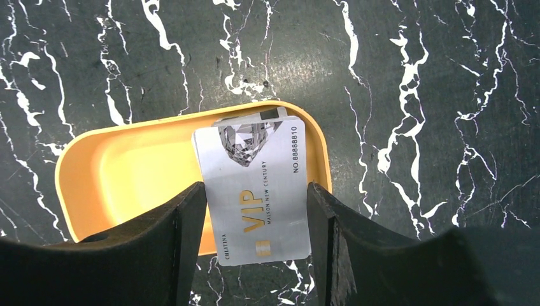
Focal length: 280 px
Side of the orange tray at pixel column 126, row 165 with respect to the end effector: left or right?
left
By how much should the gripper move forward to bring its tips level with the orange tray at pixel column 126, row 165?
around 5.9 cm
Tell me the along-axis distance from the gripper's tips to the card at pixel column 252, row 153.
around 0.8 cm
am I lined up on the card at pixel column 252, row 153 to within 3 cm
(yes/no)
yes
